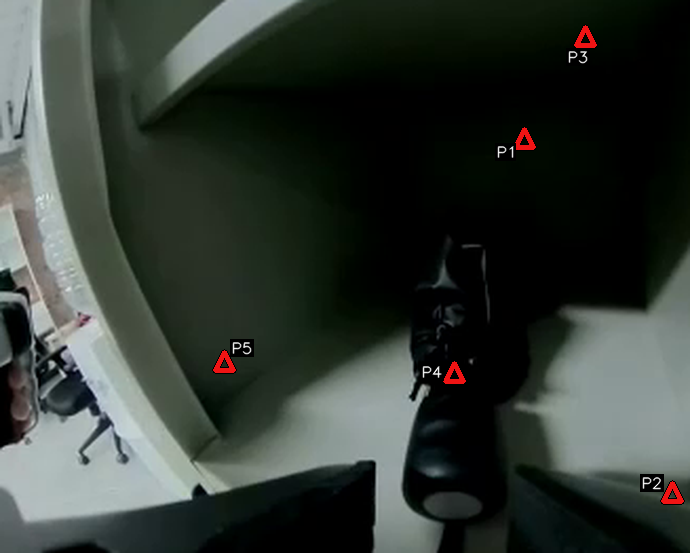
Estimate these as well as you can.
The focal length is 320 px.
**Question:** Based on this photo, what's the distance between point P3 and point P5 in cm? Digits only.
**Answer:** 31.7

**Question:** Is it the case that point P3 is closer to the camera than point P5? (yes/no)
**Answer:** yes

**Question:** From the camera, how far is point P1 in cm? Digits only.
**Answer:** 33.3

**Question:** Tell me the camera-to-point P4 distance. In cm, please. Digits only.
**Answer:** 14.0

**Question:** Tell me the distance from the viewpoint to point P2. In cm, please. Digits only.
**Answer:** 6.8

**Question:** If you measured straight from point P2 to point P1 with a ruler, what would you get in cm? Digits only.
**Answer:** 38.4

